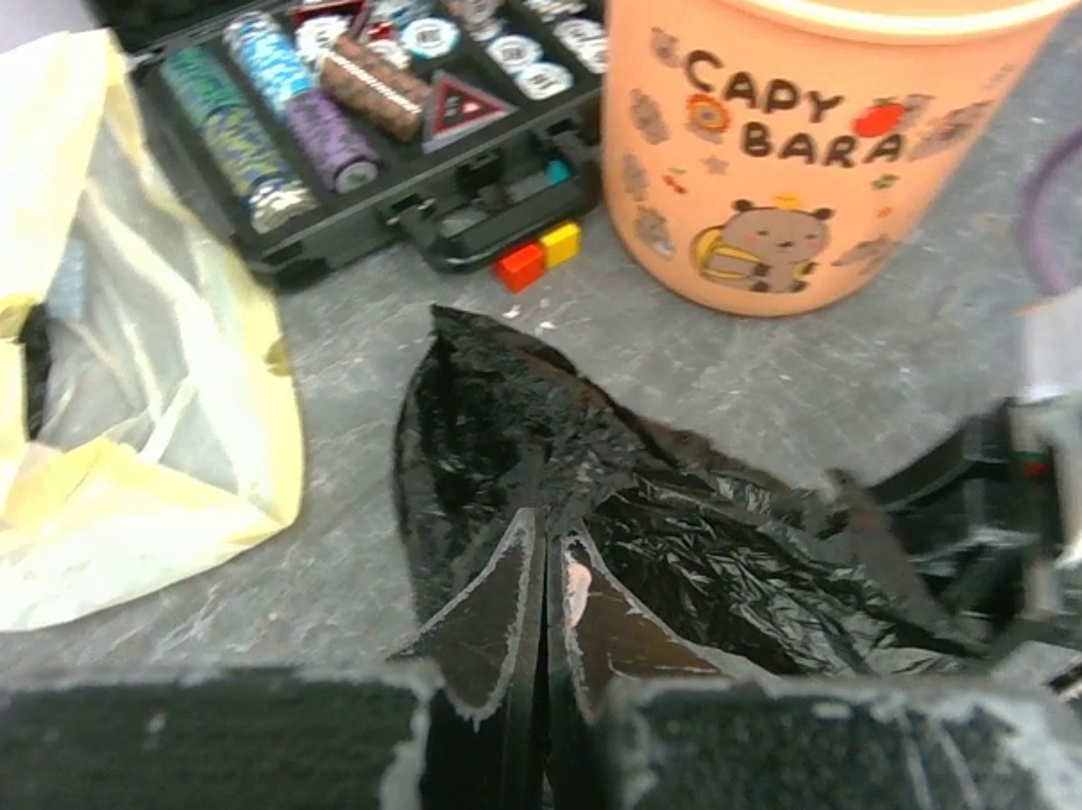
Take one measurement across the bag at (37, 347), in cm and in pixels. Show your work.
Actual size ≈ 33.0 cm
Edge pixels: (27, 46), (47, 625)
Size in pixels = sqrt((47 - 27)^2 + (625 - 46)^2) = 579 px
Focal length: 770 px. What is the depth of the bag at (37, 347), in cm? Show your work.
Distance = focal length * actual size / size in pixels = 770 * 33.0 / 579 = 43.9 cm
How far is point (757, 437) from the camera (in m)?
0.480
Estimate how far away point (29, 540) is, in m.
0.395
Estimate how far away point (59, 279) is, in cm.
48.3
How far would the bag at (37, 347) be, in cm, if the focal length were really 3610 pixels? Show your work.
Distance = focal length * actual size / size in pixels = 3610 * 33.0 / 579 = 205.8 cm
